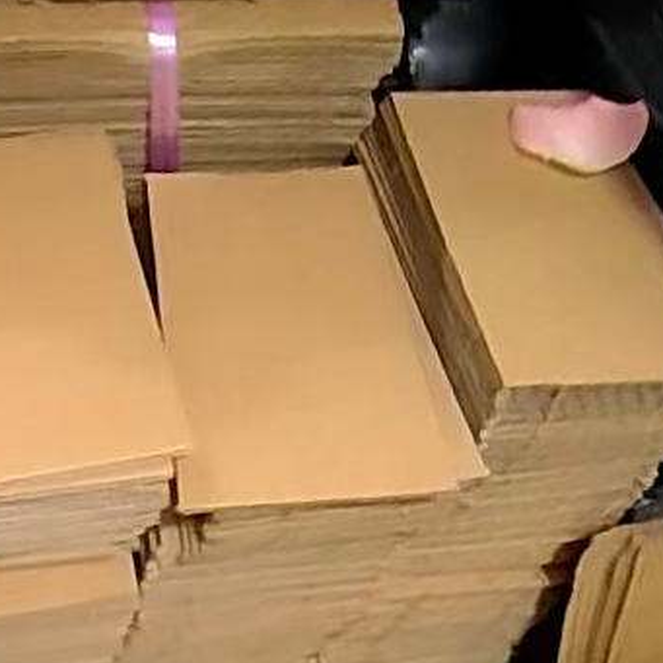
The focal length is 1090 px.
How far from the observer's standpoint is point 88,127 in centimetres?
38.6

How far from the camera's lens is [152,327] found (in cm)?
32.9

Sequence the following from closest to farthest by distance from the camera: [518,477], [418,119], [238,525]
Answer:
[238,525] → [518,477] → [418,119]

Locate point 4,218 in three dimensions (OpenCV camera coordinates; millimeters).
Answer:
(-105, -36, 341)

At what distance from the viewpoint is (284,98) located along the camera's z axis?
1.295ft

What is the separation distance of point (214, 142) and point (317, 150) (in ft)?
0.134

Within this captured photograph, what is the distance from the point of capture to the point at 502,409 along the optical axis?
1.081ft

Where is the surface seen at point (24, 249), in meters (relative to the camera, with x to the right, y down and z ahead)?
(-0.096, -0.026, 0.333)

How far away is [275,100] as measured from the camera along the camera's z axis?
0.394 meters

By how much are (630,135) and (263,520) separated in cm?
18.9

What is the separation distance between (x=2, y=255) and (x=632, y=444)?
0.689 feet

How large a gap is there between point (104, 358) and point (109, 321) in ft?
0.039

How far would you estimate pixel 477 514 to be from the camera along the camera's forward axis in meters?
0.370

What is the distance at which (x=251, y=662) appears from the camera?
1.315 feet

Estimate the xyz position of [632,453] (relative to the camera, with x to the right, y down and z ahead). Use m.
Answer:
(0.097, 0.040, 0.370)

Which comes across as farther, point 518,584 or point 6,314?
point 518,584

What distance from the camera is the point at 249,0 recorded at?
1.235ft

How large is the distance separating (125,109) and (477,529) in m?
0.189

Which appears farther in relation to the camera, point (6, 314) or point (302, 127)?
point (302, 127)

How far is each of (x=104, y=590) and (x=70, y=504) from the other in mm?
42

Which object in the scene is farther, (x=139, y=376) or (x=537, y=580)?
(x=537, y=580)

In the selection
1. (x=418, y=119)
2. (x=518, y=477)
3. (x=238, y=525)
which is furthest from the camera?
(x=418, y=119)

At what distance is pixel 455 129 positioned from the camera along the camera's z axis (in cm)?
39.6
